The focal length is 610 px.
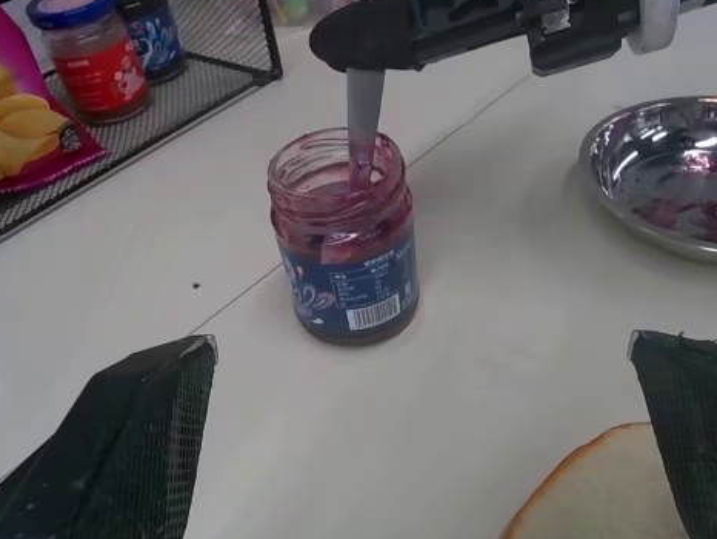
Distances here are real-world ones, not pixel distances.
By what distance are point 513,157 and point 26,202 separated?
0.302 m

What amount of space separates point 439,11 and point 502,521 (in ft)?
0.567

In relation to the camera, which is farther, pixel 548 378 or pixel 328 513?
pixel 548 378

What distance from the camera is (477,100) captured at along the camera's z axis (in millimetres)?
425

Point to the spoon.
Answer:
(363, 120)

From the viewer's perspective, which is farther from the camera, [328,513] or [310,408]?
[310,408]

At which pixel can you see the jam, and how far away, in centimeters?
[345, 220], 22.5 centimeters

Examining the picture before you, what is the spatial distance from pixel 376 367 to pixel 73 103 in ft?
1.120

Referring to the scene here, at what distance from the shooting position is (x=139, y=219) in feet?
1.202

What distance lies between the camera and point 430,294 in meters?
0.289

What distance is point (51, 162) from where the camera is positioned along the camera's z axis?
400mm

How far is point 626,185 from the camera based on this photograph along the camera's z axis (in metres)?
0.322

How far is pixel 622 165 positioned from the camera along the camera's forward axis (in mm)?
328

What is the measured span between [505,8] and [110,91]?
33.4 centimetres

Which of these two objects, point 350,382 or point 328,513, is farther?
point 350,382

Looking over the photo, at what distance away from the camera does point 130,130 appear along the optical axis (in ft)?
1.477

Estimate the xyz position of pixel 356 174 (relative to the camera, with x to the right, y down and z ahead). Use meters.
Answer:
(-0.001, -0.036, 0.234)

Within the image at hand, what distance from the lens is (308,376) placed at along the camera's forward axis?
0.261 meters

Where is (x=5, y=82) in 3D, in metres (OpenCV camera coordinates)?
(-0.198, -0.105, 0.349)
